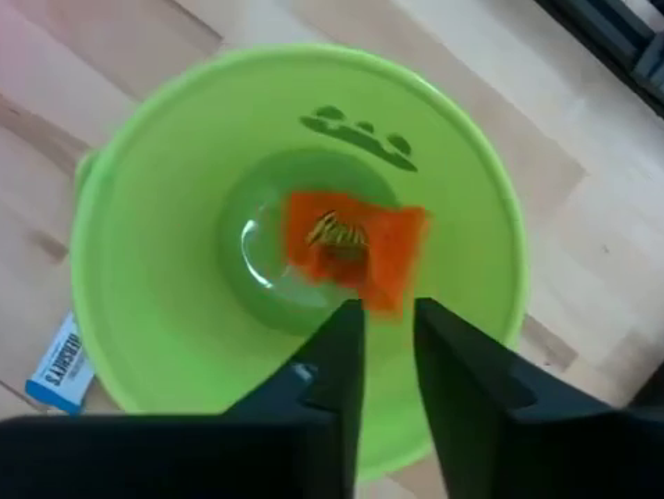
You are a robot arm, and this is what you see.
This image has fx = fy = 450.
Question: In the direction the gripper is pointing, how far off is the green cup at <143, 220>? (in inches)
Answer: 2.4

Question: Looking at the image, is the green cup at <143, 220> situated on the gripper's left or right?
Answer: left

